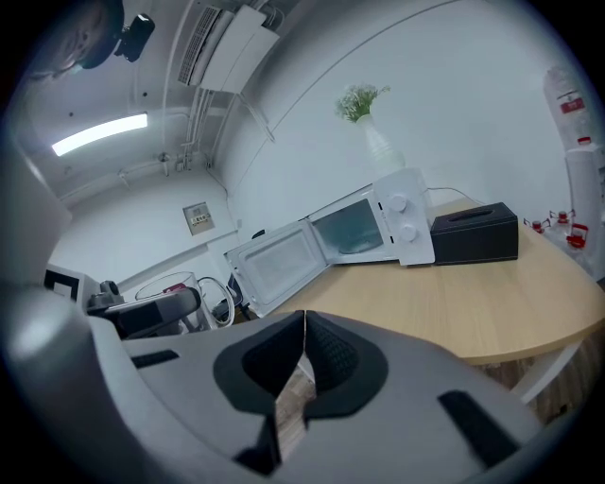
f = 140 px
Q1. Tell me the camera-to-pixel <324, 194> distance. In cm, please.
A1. 132.1 cm.

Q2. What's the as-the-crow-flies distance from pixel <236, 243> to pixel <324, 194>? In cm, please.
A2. 223.6 cm.

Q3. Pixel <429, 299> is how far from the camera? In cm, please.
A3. 22.0 cm.

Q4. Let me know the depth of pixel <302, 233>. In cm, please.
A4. 60.4 cm.

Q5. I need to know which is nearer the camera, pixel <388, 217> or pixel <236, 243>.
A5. Pixel <388, 217>.

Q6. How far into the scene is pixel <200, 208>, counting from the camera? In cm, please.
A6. 238.6 cm.

